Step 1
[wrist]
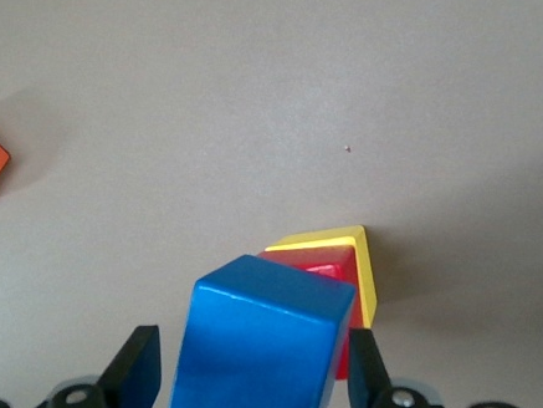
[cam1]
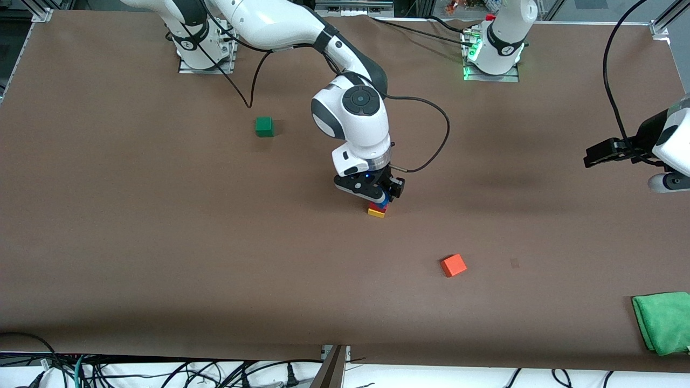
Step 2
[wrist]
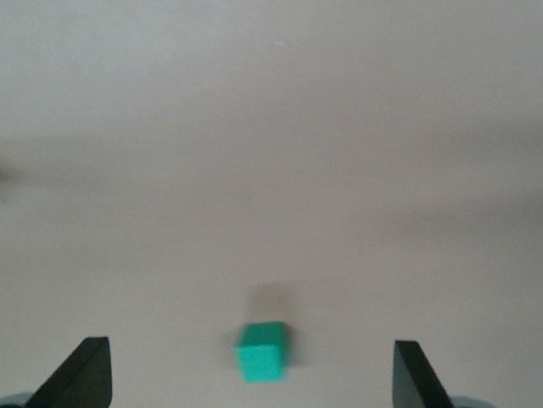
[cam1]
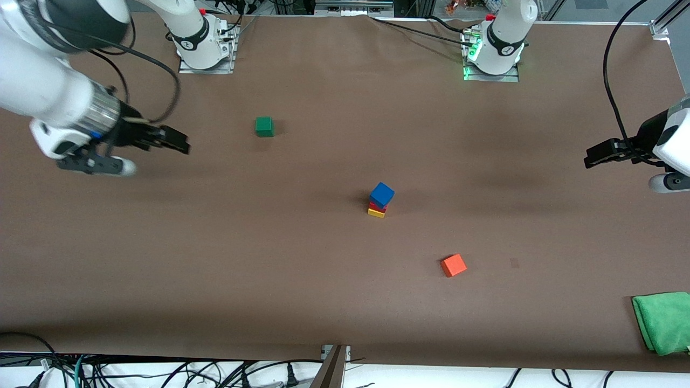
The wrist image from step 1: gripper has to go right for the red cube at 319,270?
Yes

